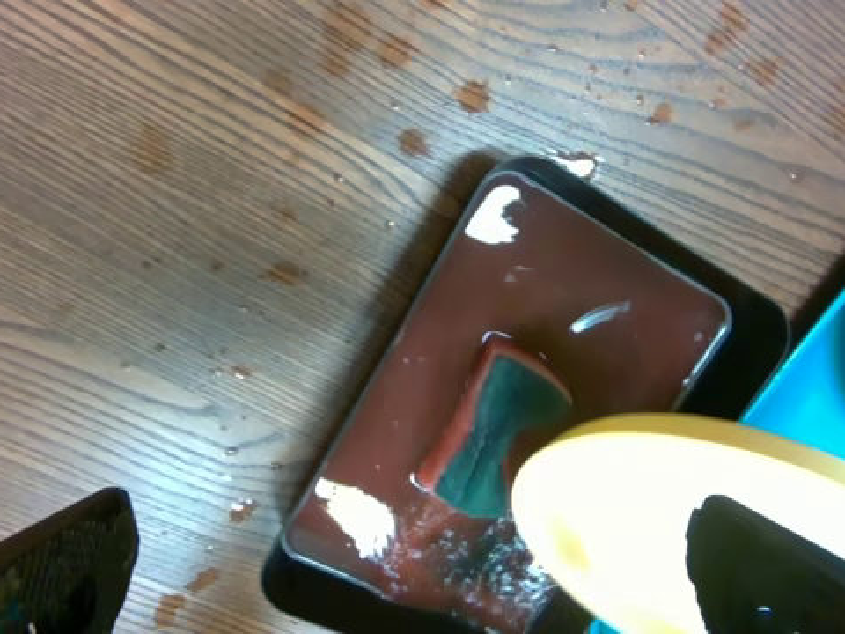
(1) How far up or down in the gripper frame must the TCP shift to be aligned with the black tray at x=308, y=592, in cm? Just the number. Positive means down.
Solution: 21.5
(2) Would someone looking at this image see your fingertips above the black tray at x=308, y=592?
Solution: yes
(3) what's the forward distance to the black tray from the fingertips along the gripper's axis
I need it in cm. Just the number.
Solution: 15.5
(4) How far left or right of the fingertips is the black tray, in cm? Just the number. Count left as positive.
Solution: 6.1
